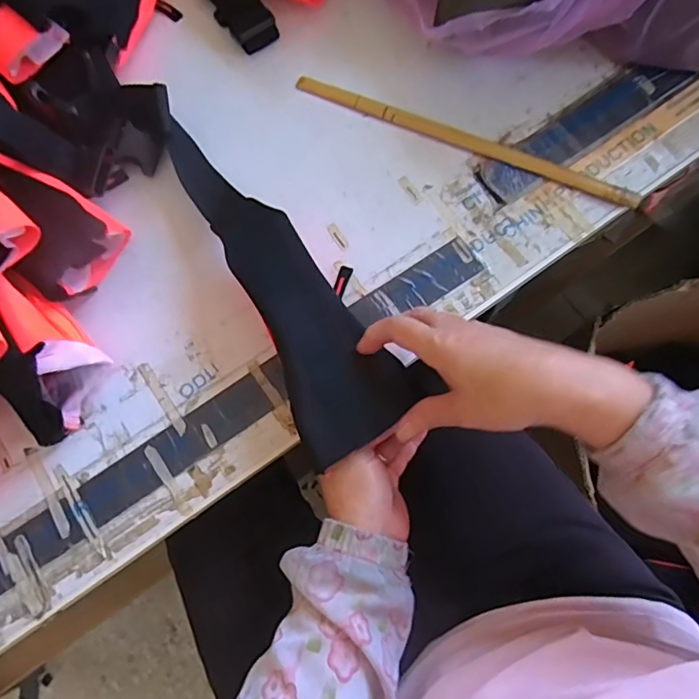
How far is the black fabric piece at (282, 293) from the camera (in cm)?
44.0
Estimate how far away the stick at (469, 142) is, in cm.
50.1
